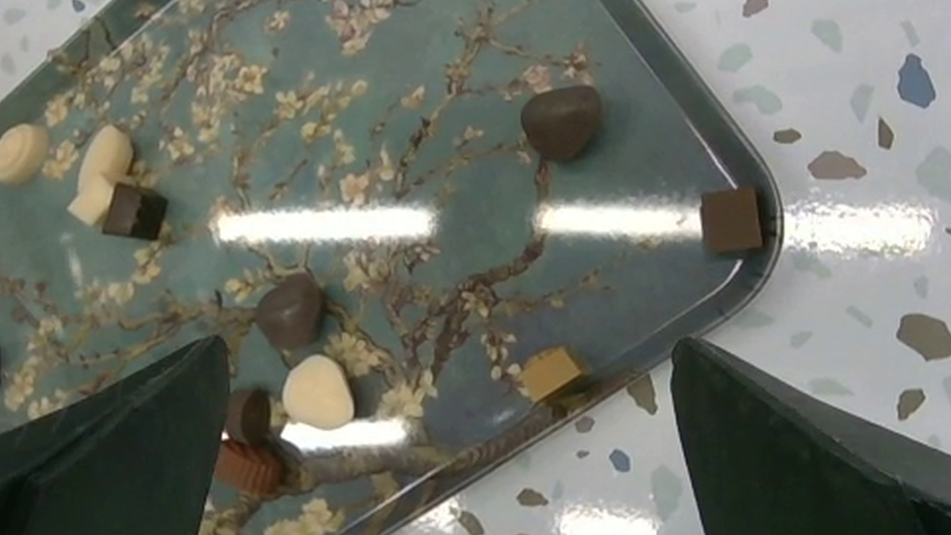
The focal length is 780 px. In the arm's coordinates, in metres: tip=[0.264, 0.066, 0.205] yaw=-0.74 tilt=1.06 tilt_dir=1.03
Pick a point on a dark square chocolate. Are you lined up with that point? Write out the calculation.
Dark square chocolate: pixel (136, 211)
Where the gripper would land if lowered vertically: (598, 369)
Offset right in the image ~ -0.217 m
Offset up in the image ~ 0.076 m
Image right, in the arm's axes = (cos(yaw), sin(yaw)) = (cos(-0.74), sin(-0.74)) = (0.738, -0.674)
Image up, in the arm's axes = (-sin(yaw), cos(yaw)) = (0.674, 0.738)
Move = offset right * image right + offset up * image up = -0.217 * (0.738, -0.674) + 0.076 * (0.674, 0.738) = (-0.109, 0.202) m
Target = tip + move = (0.264, 0.066) + (-0.109, 0.202) = (0.155, 0.268) m
Distance to move = sqrt((-0.109)**2 + 0.202**2) = 0.230 m
Lined up (within 0.02 m)? 0.230 >= 0.02, so no
